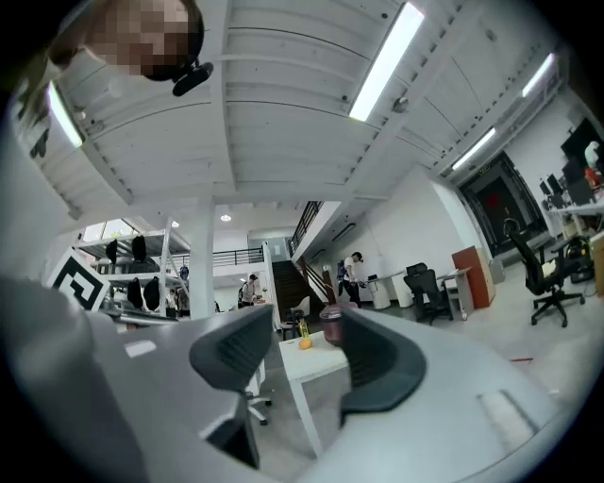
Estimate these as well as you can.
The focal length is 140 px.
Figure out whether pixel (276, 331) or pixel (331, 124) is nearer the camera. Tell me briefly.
Pixel (331, 124) and pixel (276, 331) differ in depth, and the closer of them is pixel (331, 124).

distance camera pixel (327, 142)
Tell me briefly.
Along the camera's viewing axis, pixel (327, 142) is 1.71 m out.

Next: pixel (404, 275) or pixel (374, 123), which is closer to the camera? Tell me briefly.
Of pixel (374, 123) and pixel (404, 275), the one nearer the lens is pixel (374, 123).

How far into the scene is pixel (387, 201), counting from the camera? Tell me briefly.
Measured from the camera, pixel (387, 201) is 3.07 m away.

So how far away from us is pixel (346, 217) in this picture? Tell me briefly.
The distance from the camera to pixel (346, 217) is 3.90 m.

